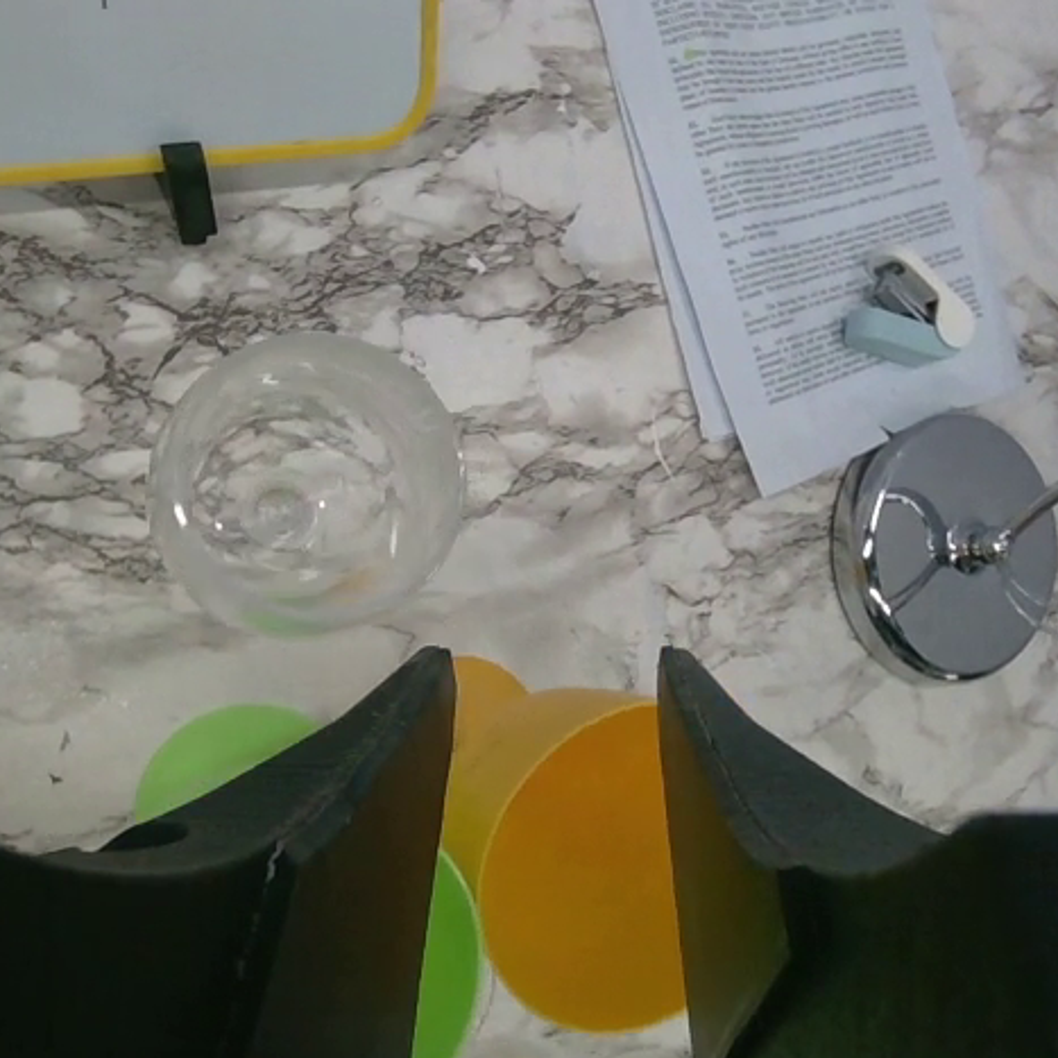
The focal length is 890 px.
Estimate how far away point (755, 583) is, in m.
0.43
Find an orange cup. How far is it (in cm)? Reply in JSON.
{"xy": [556, 837], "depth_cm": 21.0}
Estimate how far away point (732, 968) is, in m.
0.08
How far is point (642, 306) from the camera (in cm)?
40.9
